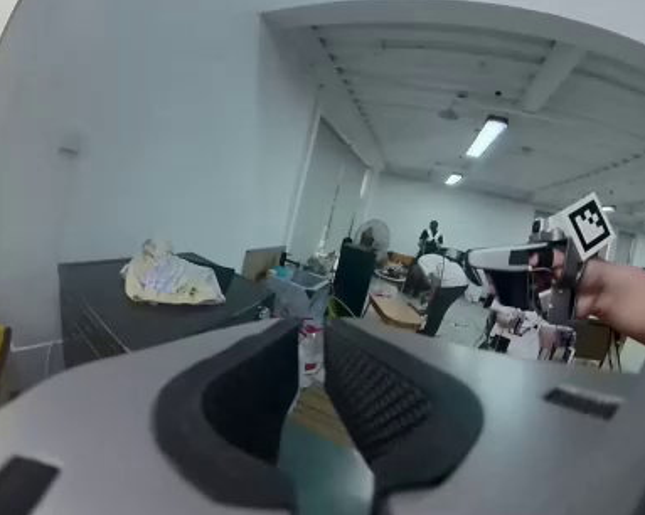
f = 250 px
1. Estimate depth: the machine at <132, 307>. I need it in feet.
~1.9 ft.
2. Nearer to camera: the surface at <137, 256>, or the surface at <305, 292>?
The surface at <137, 256>.
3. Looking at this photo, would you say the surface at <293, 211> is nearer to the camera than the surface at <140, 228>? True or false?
False.
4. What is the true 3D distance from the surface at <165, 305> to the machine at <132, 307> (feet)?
~0.3 ft.
